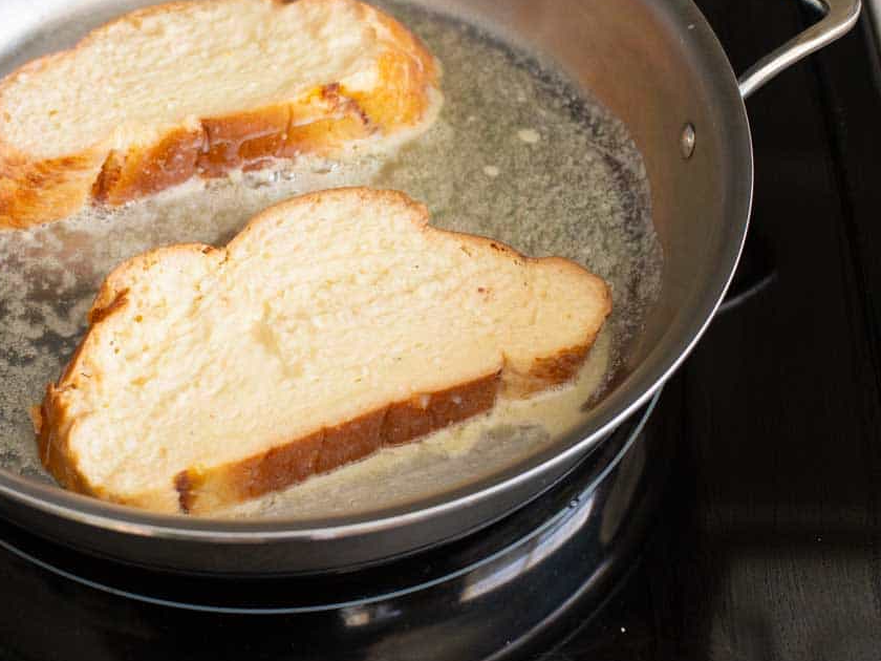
**The bread slice at pixel <304, 348> — how long is it (mm)? Format: JSON**
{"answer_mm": 166}

**Could you estimate how far the bread slice at pixel <304, 348> is from the camera (mm)? Format: JSON**
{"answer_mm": 600}

